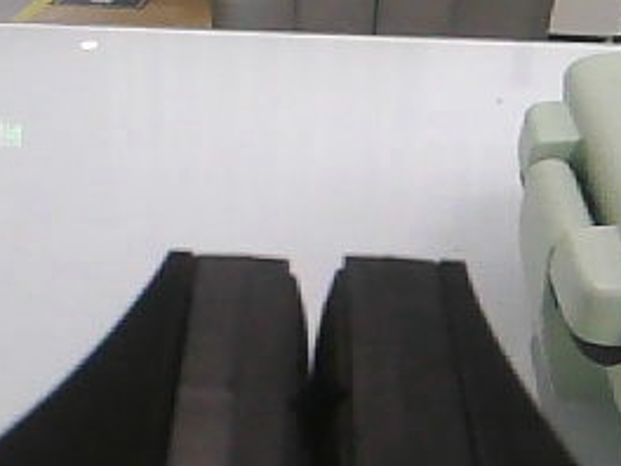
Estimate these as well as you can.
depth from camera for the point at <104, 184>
Depth: 0.657m.

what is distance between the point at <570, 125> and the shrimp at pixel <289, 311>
I don't see a shrimp.

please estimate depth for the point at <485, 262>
0.582m or so.

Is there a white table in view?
Yes.

